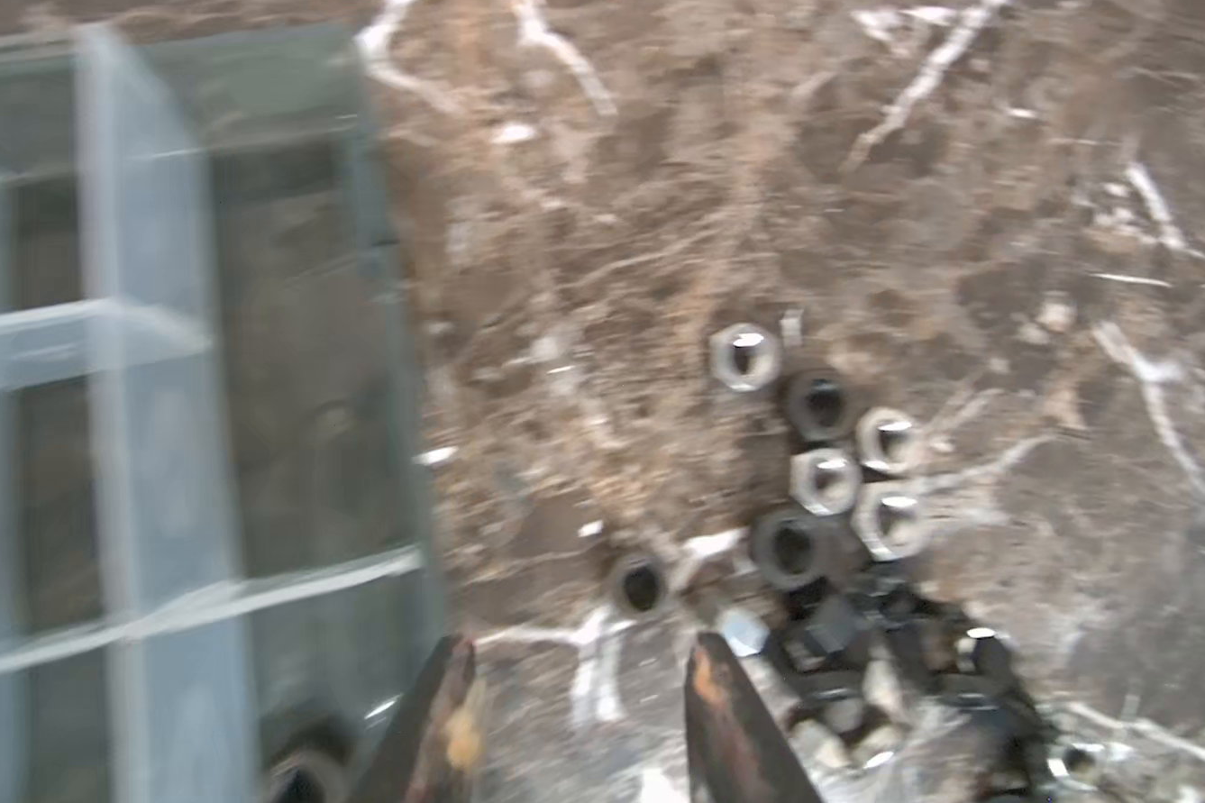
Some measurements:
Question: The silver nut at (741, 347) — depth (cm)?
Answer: It's roughly 22.0 centimeters from the lens.

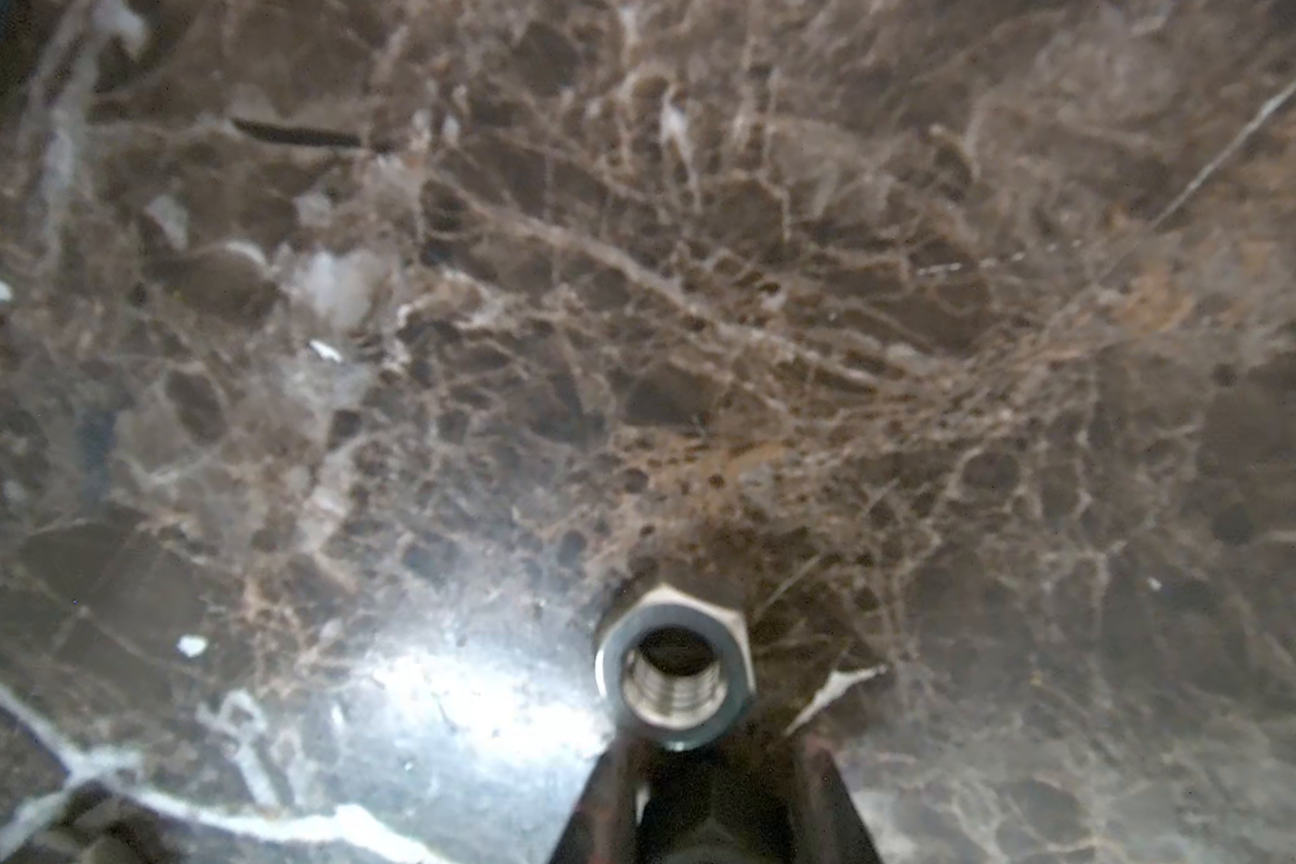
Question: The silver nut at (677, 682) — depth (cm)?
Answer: It's roughly 9.2 centimeters from the lens.

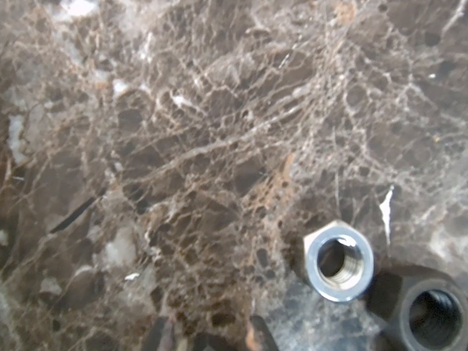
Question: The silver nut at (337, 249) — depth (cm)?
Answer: It's roughly 10.1 centimeters from the lens.

